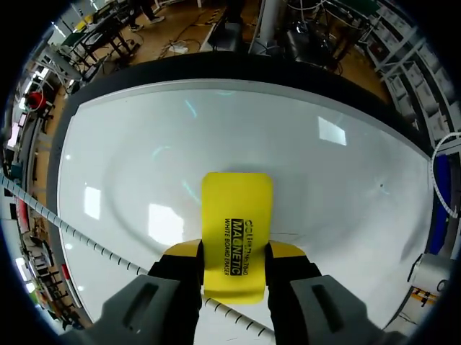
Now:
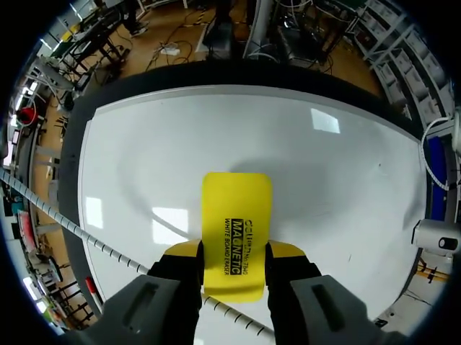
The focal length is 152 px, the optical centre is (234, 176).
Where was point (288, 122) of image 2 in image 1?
[262, 125]
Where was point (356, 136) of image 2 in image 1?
[360, 150]
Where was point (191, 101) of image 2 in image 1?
[150, 101]
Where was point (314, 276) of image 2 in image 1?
on the gripper
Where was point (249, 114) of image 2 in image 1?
[209, 114]
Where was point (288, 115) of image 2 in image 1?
[264, 116]
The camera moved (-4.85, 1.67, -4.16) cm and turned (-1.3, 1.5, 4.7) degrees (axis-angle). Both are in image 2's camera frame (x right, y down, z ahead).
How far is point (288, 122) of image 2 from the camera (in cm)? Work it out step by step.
In image 1: (262, 125)
Lens distortion: too large to triangulate
Depth ≈ 17.0 cm
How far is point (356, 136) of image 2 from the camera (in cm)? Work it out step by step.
In image 1: (360, 150)
Lens distortion: too large to triangulate
Depth ≈ 17.0 cm
